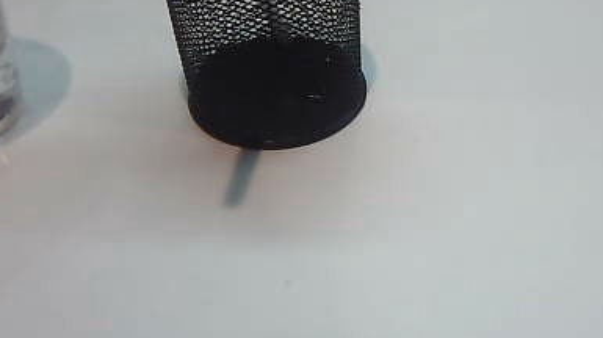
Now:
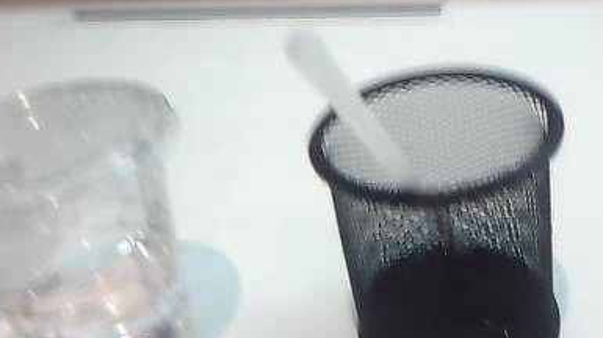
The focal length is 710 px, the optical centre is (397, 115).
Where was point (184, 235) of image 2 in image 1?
[7, 32]
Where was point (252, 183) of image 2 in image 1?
out of view
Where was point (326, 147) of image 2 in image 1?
out of view
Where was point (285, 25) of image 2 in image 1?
out of view
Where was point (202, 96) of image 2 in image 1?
out of view
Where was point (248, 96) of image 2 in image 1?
out of view
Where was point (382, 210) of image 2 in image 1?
out of view
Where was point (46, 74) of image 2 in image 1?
out of view
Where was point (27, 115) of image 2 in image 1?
out of view
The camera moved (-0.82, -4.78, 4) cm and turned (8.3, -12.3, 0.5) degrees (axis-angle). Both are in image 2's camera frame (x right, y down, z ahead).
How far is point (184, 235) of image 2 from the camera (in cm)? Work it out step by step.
In image 1: (7, 32)
Lens distortion: small
Without the rotation = (7, 32) rotated by (-8.3, 12.3, -0.5) degrees = (188, 141)
Parallax in y = 141 − 235 = -94 px
Pixels from centre = 141 − 115 = 26 px
Depth = (focal length × move down − pixels from centre × move ahead) ÷ parallax = (710 × (-4.78) − 26 × 4) ÷ (-94) = (-3393.8 − 104) ÷ (-94) = -3497.8 ÷ (-94) = 37.2 cm
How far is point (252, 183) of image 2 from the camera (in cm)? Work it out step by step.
In image 1: out of view, so can't triangulate
Estimated depth ≈ 41.2 cm
